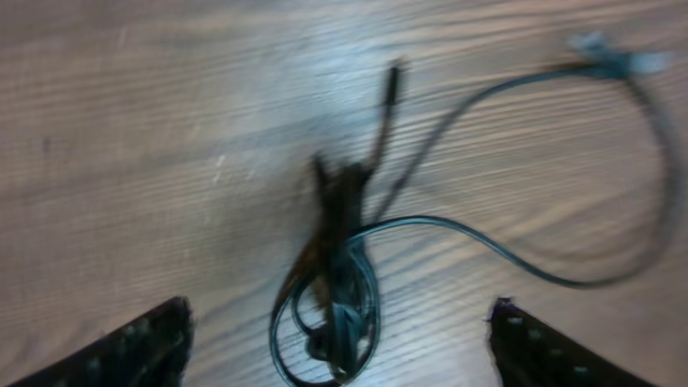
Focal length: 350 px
Query: Tell me how far the end effector's fingertips are from the small coiled knot at (343, 268). Measure in meters. Tell me briefly.
Result: Approximately 0.119 m.
